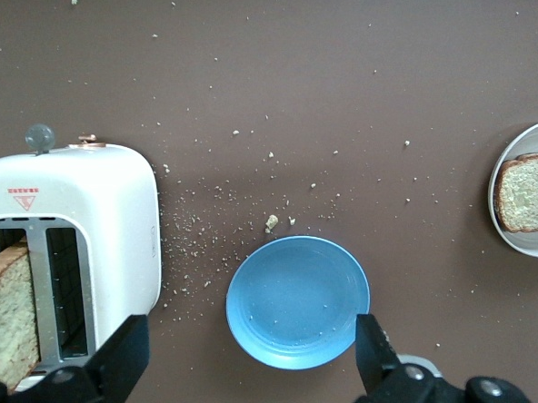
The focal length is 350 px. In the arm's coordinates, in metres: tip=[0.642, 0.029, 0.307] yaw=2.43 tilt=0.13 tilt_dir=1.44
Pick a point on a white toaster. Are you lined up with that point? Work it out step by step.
White toaster: pixel (73, 211)
Spot straight below the gripper: (251, 190)
Gap right in the picture ≈ -0.151 m
Gap up in the picture ≈ 0.020 m (measured in the arm's xy plane; from this camera angle, the point appears below the landing spot)
Picture right, in the arm's axes = (cos(yaw), sin(yaw)) = (cos(2.43), sin(2.43)) = (-0.757, 0.653)
Picture up, in the arm's axes = (-sin(yaw), cos(yaw)) = (-0.653, -0.757)
Move = gap right · picture right + gap up · picture up = -0.151 · (-0.757, 0.653) + 0.020 · (-0.653, -0.757) = (0.101, -0.114) m
Target = tip + move = (0.642, 0.029) + (0.101, -0.114) = (0.743, -0.085) m
Length of the move = √(0.101² + (-0.114)²) = 0.152 m
Lined up (within 0.02 m)? 0.152 ≥ 0.02, so no
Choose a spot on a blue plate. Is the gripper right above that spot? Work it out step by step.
Blue plate: pixel (297, 298)
Spot straight below the gripper: (251, 190)
Gap right in the picture ≈ 0.060 m
Gap up in the picture ≈ -0.155 m
Picture right, in the arm's axes = (cos(yaw), sin(yaw)) = (cos(2.43), sin(2.43)) = (-0.757, 0.653)
Picture up, in the arm's axes = (-sin(yaw), cos(yaw)) = (-0.653, -0.757)
Move = gap right · picture right + gap up · picture up = 0.060 · (-0.757, 0.653) + (-0.155) · (-0.653, -0.757) = (0.056, 0.157) m
Target = tip + move = (0.642, 0.029) + (0.056, 0.157) = (0.698, 0.186) m
Length of the move = √(0.056² + 0.157²) = 0.167 m
Lined up (within 0.02 m)? 0.167 ≥ 0.02, so no
